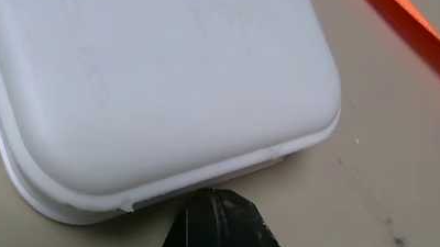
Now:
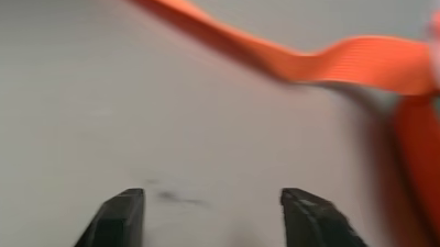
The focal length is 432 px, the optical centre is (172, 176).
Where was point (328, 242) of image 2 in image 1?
on the gripper
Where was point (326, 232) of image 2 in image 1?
on the gripper
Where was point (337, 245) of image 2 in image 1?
on the gripper
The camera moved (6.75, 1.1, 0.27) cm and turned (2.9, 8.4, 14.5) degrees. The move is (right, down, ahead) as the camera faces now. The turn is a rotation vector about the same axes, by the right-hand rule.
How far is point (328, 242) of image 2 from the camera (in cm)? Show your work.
Same point in image 1: it moves with the camera, so can't triangulate
Estimated depth ≈ 9.3 cm
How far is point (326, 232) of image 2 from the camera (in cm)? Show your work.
Same point in image 1: it moves with the camera, so can't triangulate
Estimated depth ≈ 9.6 cm
